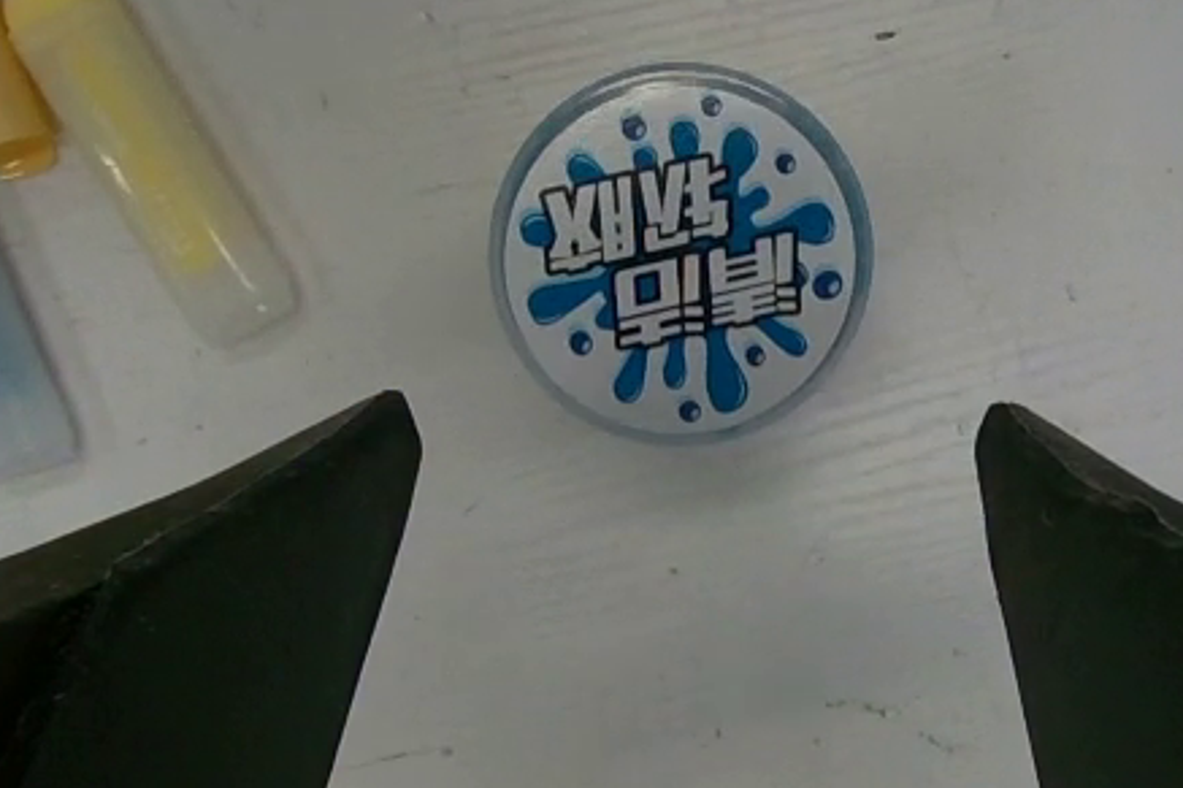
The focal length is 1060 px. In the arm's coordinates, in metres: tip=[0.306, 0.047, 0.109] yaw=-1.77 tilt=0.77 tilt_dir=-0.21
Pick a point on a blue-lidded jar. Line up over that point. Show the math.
Blue-lidded jar: at (680, 226)
Spot straight below the gripper: (700, 390)
Gap right in the picture ≈ -0.003 m
Gap up in the picture ≈ 0.027 m
Picture right, in the arm's axes = (cos(yaw), sin(yaw)) = (cos(-1.77), sin(-1.77)) = (-0.198, -0.980)
Picture up, in the arm's axes = (-sin(yaw), cos(yaw)) = (0.980, -0.198)
Move = gap right × picture right + gap up × picture up = -0.003 × (-0.198, -0.980) + 0.027 × (0.980, -0.198) = (0.027, -0.002) m
New position = tip + move = (0.306, 0.047) + (0.027, -0.002) = (0.333, 0.045) m
Distance to move = √(0.027² + (-0.002)²) = 0.027 m
Lined up before moving (within 0.02 m)? 0.027 ≥ 0.02, so no
